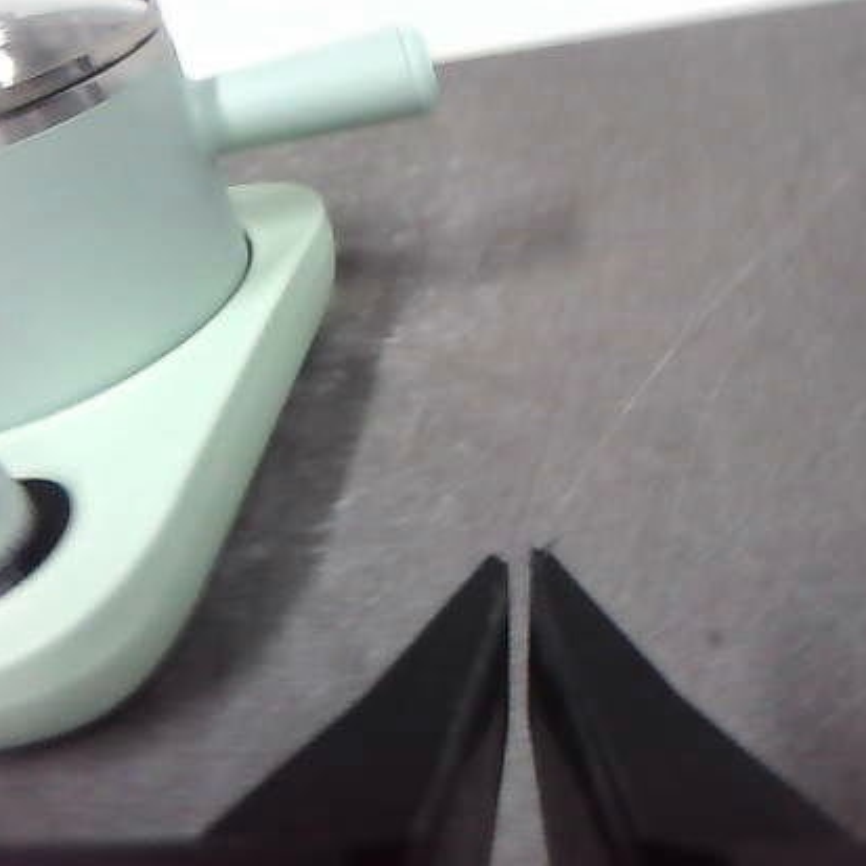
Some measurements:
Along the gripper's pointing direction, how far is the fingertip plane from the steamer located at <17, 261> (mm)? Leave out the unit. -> 157
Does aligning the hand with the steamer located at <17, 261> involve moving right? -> No.
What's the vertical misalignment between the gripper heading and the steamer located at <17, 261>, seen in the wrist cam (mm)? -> 1 up
